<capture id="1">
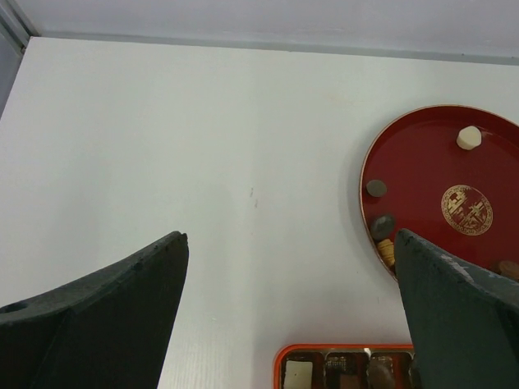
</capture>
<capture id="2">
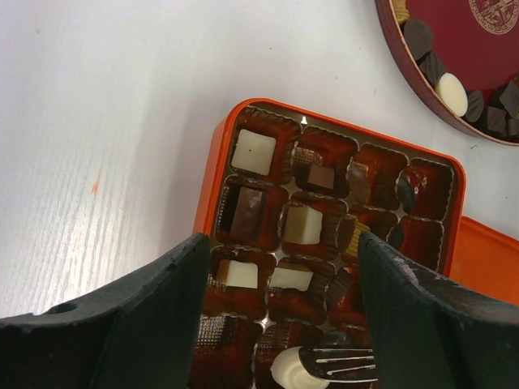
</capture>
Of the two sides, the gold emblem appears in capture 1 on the right.
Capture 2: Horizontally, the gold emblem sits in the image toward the right.
